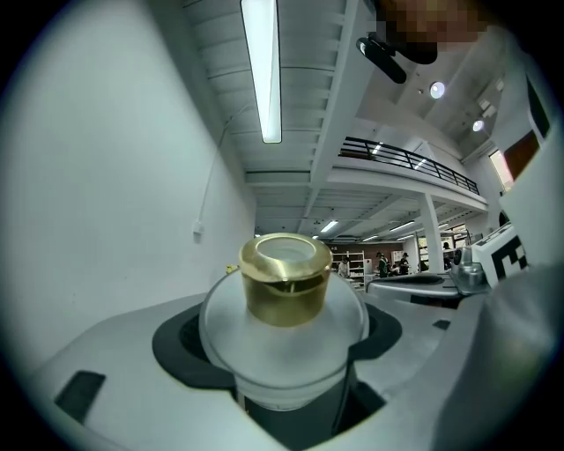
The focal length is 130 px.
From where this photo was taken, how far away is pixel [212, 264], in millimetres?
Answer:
1200 millimetres, roughly.
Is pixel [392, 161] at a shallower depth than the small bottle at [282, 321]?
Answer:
No
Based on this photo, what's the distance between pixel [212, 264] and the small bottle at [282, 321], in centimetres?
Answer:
Somewhere around 135.7 centimetres.
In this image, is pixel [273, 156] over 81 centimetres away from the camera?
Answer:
Yes
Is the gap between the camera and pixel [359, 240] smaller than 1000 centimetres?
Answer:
Yes
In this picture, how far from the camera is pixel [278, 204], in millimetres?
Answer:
3491 millimetres, roughly.
